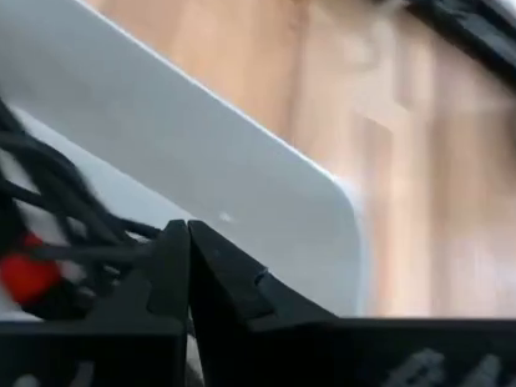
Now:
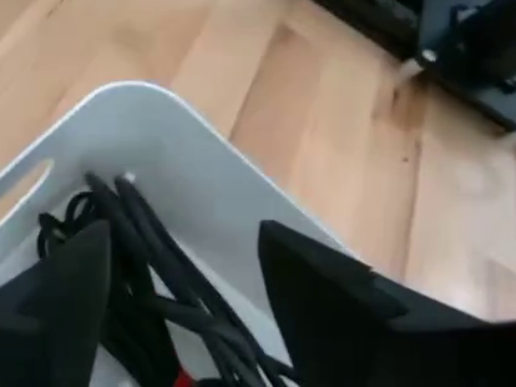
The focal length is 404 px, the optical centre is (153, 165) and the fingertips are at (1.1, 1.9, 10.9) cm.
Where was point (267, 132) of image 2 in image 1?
[145, 3]
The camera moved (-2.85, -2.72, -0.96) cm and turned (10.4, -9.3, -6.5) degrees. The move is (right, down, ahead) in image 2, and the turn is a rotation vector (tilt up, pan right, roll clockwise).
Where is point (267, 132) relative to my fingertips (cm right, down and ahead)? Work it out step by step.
In image 1: (145, 3)
Lens distortion: small
Without the rotation = (145, 3) rotated by (-10.4, 9.3, 6.5) degrees = (223, 85)
Parallax in y = 85 - 132 = -47 px
Pixels from centre = 85 - 165 = -80 px
Depth = (focal length × move down - pixels from centre × move ahead) / parallax = (404 × (-2.72) - (-80) × (-0.96)) / (-47) = (-1098.88 - 76.8) / (-47) = -1175.68 / (-47) = 25.0 cm
Right of the camera = (x - centre x) × depth / focal length = (267 - 153) × 25.0 / 404 = 7.1 cm
Down from the camera = (y - centre y) × depth / focal length = (132 - 165) × 25.0 / 404 = -2.0 cm
Offset = (right, down, depth) - fingertips = (7.1, -2.0, 25.0) - (1.1, 1.9, 10.9) = (6.0, -3.9, 14.1) cm
Is that point where the fingertips would close? no
